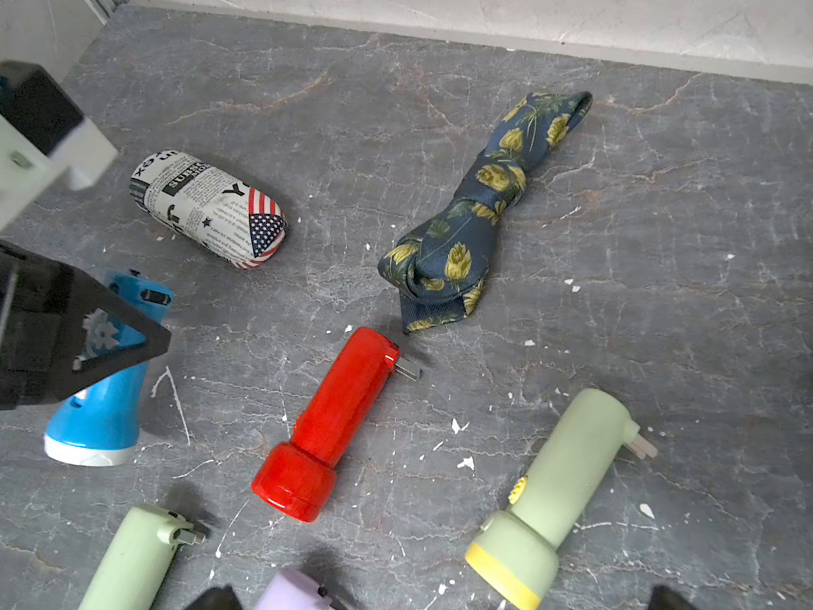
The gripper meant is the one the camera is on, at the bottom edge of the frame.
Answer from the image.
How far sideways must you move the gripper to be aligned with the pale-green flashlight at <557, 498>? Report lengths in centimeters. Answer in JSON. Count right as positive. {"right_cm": 5.9}
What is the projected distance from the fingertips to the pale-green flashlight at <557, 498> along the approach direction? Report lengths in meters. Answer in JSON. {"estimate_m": 0.113}
